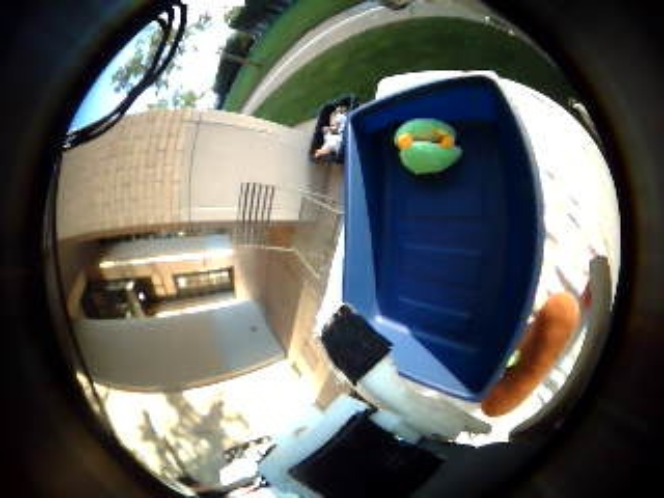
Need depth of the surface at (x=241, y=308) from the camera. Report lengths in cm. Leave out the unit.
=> 357.6
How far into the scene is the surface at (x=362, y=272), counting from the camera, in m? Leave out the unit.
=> 0.259
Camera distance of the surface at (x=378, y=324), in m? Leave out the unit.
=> 0.286
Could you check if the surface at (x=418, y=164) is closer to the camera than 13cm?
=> Nope
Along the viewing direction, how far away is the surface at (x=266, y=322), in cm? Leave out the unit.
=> 347.9
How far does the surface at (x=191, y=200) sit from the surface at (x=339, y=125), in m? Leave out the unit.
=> 1.233
